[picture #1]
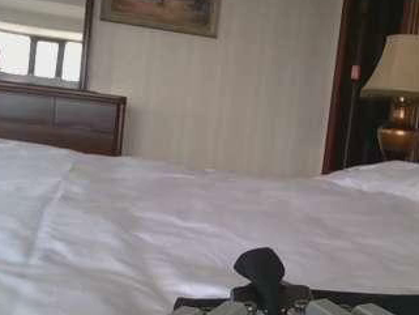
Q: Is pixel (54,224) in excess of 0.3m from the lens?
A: Yes
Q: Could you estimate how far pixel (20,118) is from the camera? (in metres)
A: Approximately 2.96m
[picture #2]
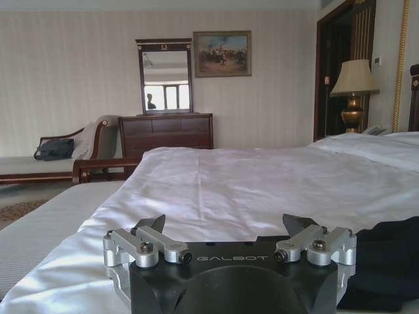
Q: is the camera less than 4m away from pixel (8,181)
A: Yes
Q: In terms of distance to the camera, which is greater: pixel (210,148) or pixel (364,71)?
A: Pixel (210,148)
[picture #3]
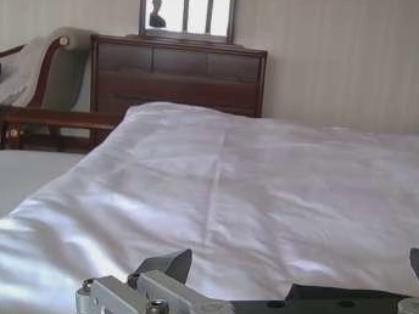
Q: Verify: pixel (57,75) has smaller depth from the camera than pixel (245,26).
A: Yes
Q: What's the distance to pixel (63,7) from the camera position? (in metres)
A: Approximately 3.68m
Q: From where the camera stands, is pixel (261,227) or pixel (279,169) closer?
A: Pixel (261,227)
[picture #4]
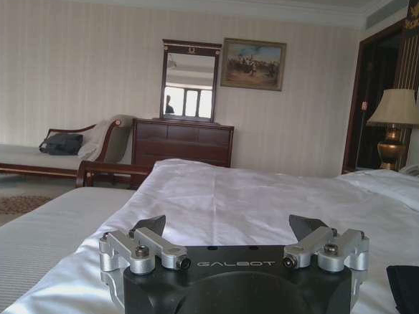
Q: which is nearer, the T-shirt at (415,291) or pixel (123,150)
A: The T-shirt at (415,291)
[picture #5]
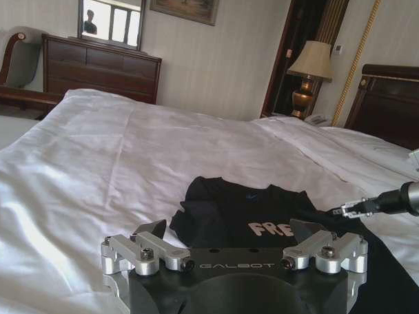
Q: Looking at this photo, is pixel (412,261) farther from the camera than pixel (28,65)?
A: No
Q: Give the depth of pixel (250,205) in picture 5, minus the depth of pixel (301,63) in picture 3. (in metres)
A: -3.05m
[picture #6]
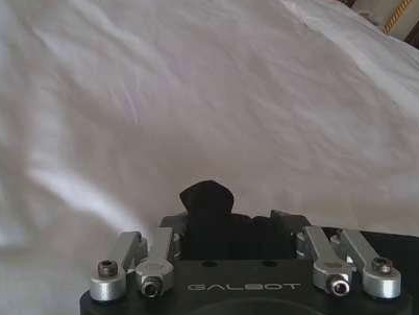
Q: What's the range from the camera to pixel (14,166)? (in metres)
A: Approximately 0.21m
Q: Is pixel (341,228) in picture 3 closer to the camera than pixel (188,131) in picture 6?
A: No
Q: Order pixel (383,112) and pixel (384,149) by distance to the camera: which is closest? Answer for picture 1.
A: Pixel (384,149)
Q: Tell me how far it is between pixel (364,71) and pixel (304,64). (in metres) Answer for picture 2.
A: Approximately 1.45m
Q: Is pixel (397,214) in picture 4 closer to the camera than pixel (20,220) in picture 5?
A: No
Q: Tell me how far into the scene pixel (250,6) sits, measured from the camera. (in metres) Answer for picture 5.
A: Approximately 3.49m
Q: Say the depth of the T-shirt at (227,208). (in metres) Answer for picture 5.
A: Approximately 0.62m
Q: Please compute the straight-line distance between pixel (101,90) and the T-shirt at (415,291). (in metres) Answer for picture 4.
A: Approximately 3.81m
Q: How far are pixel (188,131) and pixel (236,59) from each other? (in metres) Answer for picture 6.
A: Approximately 0.21m
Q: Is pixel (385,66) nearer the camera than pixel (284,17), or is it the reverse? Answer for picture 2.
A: Pixel (385,66)
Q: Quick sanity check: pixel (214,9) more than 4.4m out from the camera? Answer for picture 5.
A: No
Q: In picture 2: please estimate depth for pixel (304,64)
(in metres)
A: Approximately 3.72m
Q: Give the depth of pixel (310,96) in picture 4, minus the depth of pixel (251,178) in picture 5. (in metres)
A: 2.84m
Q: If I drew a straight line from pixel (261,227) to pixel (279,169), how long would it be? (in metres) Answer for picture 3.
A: Approximately 0.34m
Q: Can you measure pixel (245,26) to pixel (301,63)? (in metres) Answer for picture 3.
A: Approximately 0.52m
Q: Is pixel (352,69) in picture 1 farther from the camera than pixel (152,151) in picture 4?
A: Yes
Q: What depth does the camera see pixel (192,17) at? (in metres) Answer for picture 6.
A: Approximately 0.58m
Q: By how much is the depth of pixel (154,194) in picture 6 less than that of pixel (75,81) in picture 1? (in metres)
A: 3.21m
